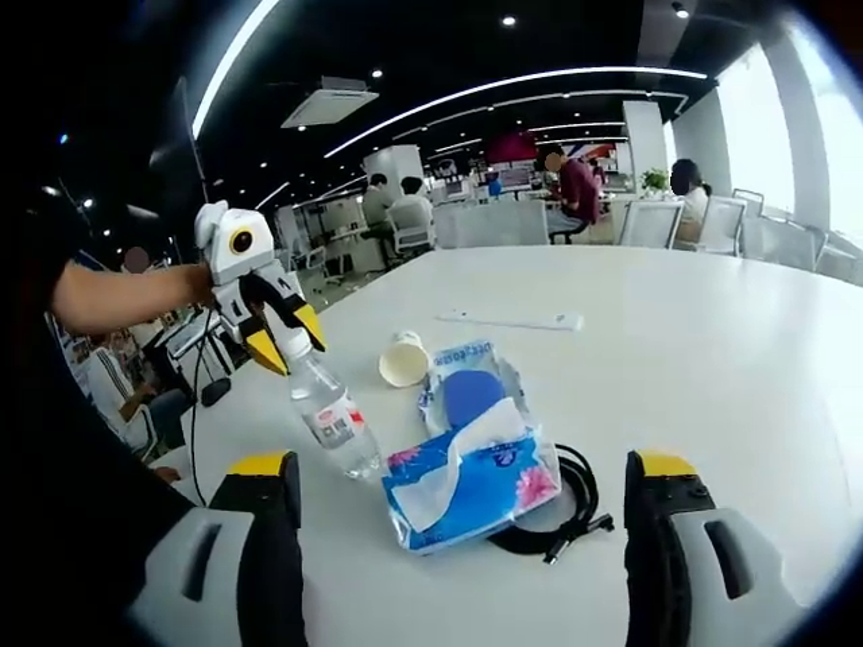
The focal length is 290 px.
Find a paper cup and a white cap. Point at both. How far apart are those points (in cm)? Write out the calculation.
Paper cup: pixel (406, 363), depth: about 41.4 cm
White cap: pixel (298, 344), depth: about 21.4 cm
Difference in the image plane: about 7.0 cm
Depth difference = 41.4 - 21.4 = 20.0 cm
Straight-line distance = sqrt(difference in the image plane^2 + depth difference^2) = sqrt(7.0^2 + 20.0^2) = 21.2 cm
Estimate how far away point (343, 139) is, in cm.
406.4
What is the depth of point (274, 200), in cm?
462.8
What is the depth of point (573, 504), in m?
0.21
